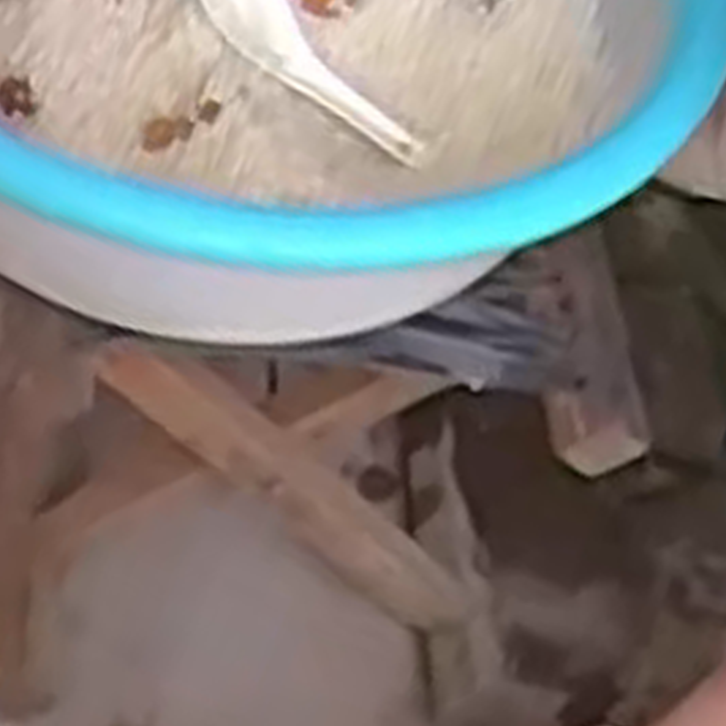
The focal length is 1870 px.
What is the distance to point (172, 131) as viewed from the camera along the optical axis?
70.3 centimetres

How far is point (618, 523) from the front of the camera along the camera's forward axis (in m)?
0.987

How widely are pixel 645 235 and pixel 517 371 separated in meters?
0.403

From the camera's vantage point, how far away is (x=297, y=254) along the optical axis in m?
0.567

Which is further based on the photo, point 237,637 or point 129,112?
point 237,637

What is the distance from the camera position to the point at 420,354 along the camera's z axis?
2.315ft

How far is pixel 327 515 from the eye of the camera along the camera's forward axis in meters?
0.799

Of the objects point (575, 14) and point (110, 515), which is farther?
point (110, 515)

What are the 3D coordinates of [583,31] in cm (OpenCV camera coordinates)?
(8.5, -12.8, 72.8)

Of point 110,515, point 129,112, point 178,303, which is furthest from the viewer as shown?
point 110,515

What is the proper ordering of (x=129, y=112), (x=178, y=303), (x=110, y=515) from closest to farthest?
(x=178, y=303) → (x=129, y=112) → (x=110, y=515)

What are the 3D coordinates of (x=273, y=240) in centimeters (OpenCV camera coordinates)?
(-2.7, -3.7, 56.3)

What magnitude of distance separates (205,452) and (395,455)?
0.206 m

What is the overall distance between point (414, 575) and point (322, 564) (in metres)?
0.043

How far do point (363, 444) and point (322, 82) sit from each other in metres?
0.272

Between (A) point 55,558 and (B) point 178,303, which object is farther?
(A) point 55,558

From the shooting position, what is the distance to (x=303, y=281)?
0.589 m

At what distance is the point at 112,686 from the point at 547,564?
26.1cm

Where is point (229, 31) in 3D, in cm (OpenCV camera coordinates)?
(-5.3, -13.2, 73.8)

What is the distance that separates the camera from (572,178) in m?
0.591

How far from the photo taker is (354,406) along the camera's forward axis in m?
0.770

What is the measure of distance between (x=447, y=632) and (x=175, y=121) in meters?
0.285

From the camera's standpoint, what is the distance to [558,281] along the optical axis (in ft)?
2.382
